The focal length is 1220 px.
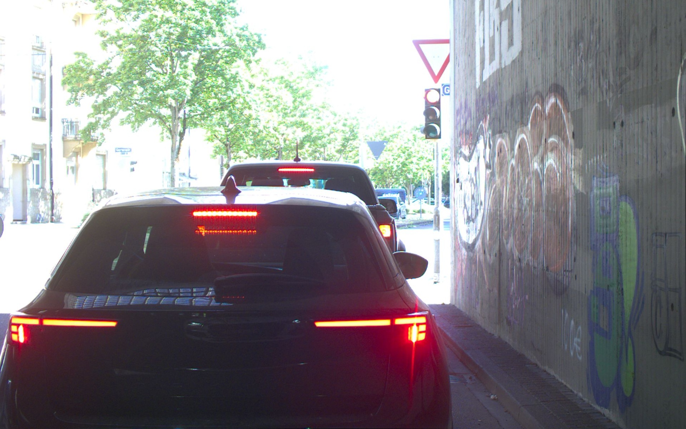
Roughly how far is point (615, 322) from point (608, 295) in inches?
8.2

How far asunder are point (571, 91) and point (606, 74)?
114 centimetres

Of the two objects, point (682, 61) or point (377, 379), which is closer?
point (377, 379)

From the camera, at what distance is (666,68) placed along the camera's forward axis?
666 centimetres

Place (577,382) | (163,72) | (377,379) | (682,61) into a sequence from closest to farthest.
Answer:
(377,379)
(682,61)
(577,382)
(163,72)

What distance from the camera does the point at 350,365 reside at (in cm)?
436

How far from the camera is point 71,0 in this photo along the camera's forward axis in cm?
6150

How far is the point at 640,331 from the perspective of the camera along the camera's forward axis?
7.10 meters

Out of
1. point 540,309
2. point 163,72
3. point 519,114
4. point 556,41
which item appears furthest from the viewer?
point 163,72

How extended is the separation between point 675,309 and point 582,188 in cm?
235

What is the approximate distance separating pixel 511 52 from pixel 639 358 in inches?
204

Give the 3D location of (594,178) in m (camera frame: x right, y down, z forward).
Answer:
(1.72, -0.21, 8.31)

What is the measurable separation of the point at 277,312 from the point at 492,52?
9.22 m

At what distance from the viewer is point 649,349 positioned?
6957 mm

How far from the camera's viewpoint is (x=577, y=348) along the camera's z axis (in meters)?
8.88

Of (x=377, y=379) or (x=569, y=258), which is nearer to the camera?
(x=377, y=379)

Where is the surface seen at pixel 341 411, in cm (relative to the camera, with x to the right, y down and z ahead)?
(0, 70, 430)

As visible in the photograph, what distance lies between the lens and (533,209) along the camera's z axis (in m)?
10.7

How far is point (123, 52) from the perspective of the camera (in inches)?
2697

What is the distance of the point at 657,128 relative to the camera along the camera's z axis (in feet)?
22.3

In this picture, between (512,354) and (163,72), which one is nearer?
(512,354)

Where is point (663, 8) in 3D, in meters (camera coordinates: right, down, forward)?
(1.76, -1.09, 6.67)

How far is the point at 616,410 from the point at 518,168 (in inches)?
162
